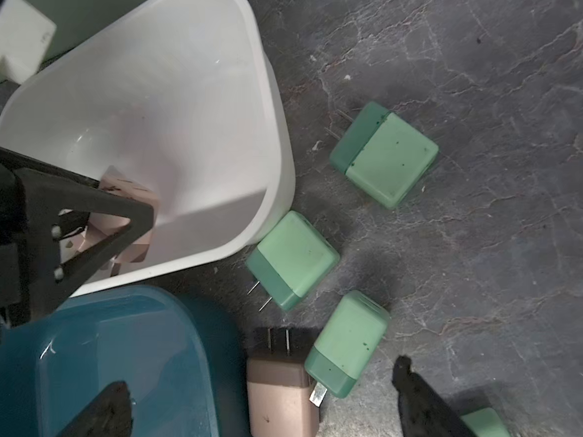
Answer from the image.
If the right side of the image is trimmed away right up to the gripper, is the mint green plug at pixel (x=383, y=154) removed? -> yes
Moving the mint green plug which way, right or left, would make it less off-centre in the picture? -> left
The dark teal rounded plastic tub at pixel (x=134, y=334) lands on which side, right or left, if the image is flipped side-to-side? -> right
